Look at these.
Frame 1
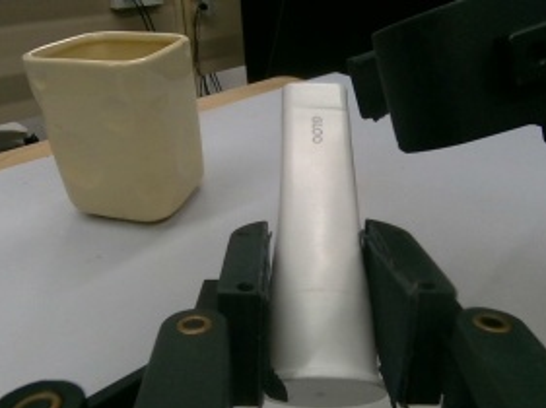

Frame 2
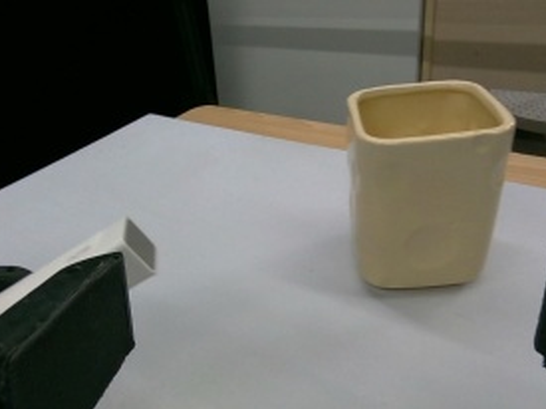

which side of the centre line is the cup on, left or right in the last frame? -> Right.
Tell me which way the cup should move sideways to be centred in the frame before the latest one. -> Right.
